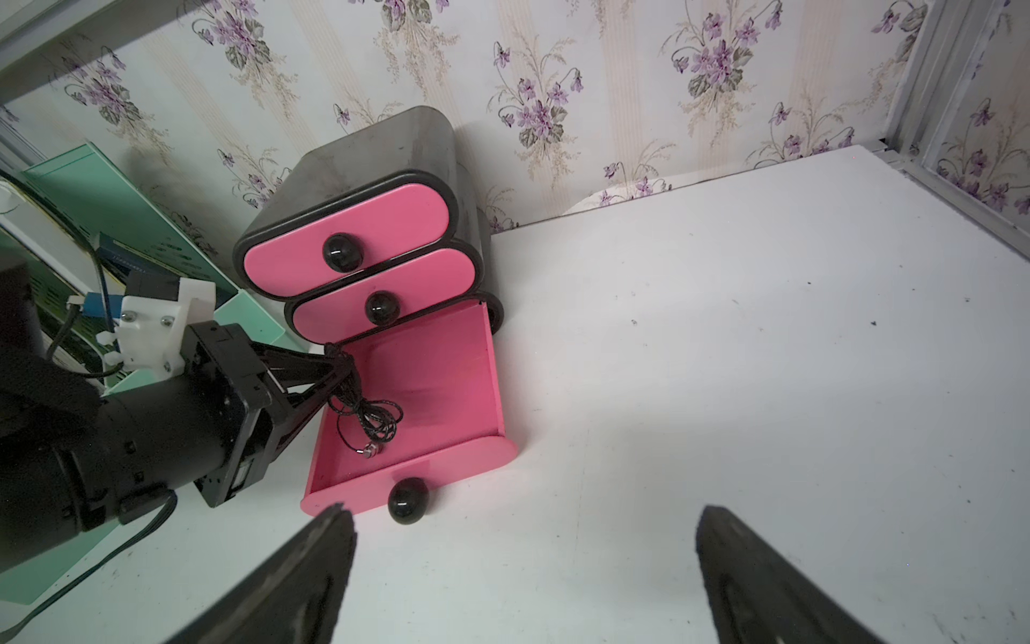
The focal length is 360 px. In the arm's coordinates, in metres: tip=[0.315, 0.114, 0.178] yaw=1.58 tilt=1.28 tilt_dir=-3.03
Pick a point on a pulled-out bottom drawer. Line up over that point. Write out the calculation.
Pulled-out bottom drawer: pixel (446, 379)
Spot straight below the gripper: (608, 634)
Error right in the picture ≈ -0.129 m
Error up in the picture ≈ 0.190 m
Picture right, in the arm's axes = (cos(yaw), sin(yaw)) = (cos(1.58), sin(1.58)) = (-0.009, 1.000)
Picture up, in the arm's axes = (-sin(yaw), cos(yaw)) = (-1.000, -0.009)
Move = error right × picture right + error up × picture up = -0.129 × (-0.009, 1.000) + 0.190 × (-1.000, -0.009) = (-0.189, -0.131) m
New position = tip + move = (0.315, 0.114) + (-0.189, -0.131) = (0.126, -0.017) m
Distance to move = √((-0.189)² + (-0.131)²) = 0.230 m
Lined up before moving (within 0.02 m)? 0.230 ≥ 0.02, so no
